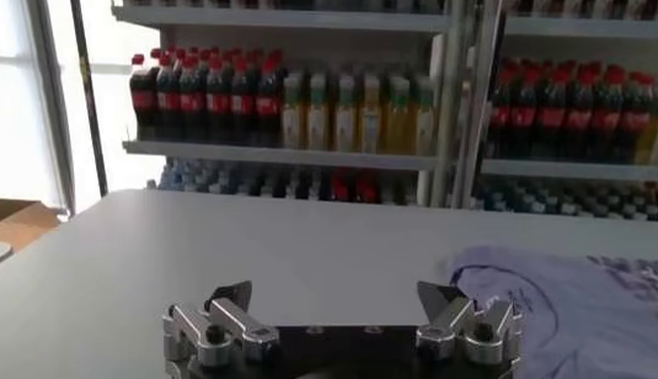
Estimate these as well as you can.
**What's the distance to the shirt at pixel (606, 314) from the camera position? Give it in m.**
0.406 metres

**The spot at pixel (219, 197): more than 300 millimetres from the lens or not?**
yes

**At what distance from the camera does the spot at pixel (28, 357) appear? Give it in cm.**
30.8 centimetres

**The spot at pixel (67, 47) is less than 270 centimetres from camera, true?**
yes

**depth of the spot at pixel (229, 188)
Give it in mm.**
1223 millimetres

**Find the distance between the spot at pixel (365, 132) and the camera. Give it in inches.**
43.4 inches

